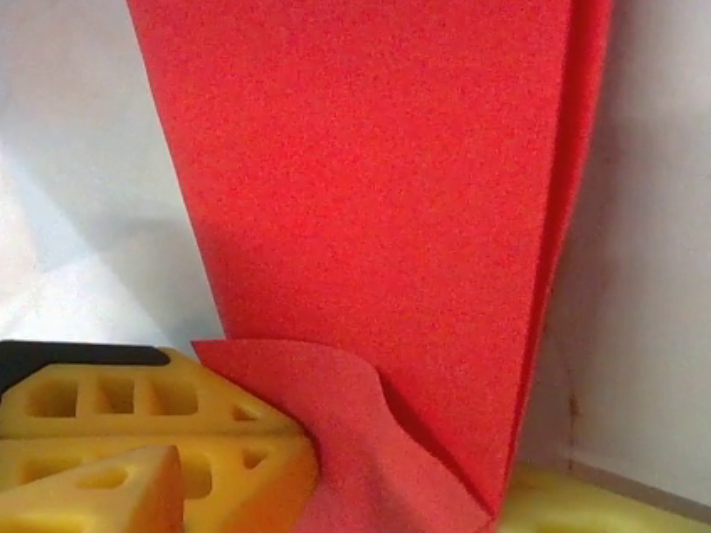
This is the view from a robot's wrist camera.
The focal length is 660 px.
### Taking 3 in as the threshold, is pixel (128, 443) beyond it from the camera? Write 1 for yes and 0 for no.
1

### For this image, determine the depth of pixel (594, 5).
2.4 in

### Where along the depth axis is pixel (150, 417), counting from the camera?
5.1 in

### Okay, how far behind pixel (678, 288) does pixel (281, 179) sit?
1.3 in

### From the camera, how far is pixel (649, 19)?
2.5 in

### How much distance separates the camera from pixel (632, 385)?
3.2 in

